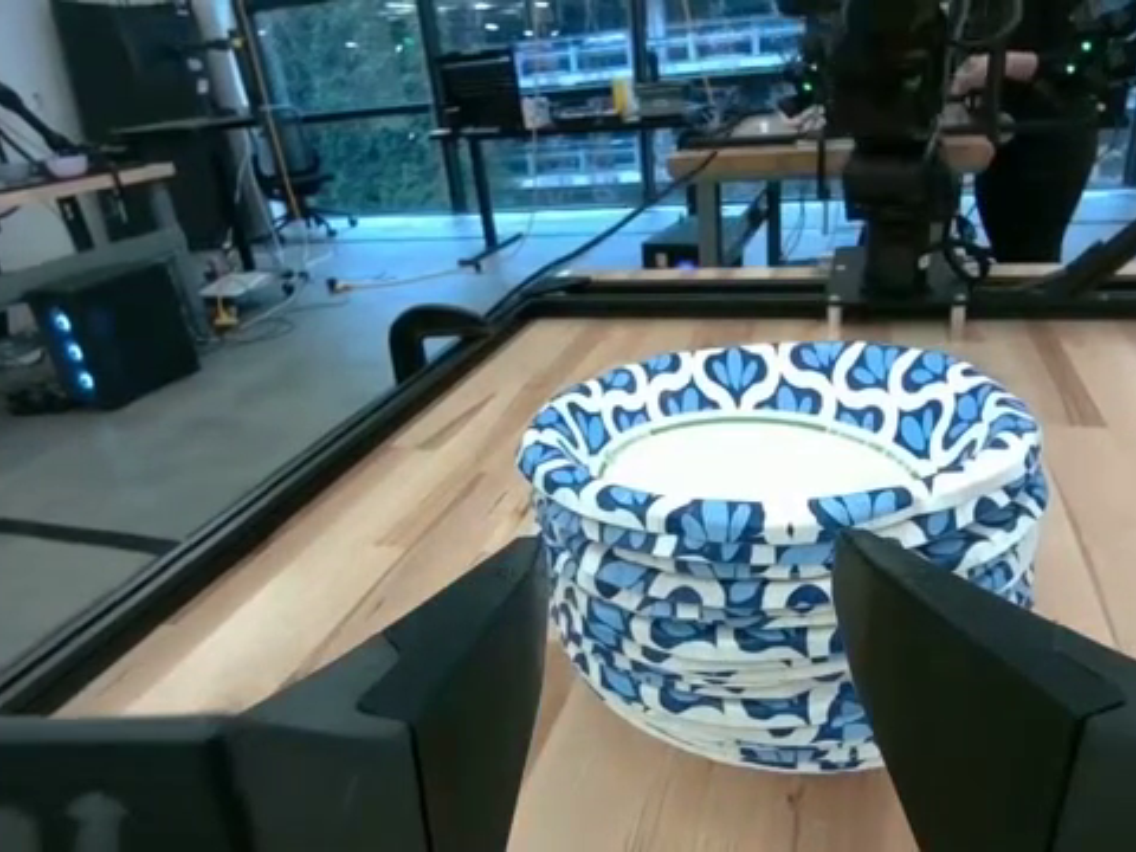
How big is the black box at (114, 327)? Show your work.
Physical span ≈ 49.4 cm
Endpoints: (95, 278), (141, 394)
Span in the image = √((141 - 95)² + (394 - 278)²) = 125 px
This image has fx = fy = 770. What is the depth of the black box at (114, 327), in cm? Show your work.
Depth = focal length × physical span / span in the image = 770 × 49.4 / 125 = 304.3 cm
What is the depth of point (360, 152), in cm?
435.3
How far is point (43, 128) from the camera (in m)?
3.134
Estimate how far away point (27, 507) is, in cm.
234.9
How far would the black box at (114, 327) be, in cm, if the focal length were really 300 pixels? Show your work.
Depth = focal length × physical span / span in the image = 300 × 49.4 / 125 = 118.6 cm
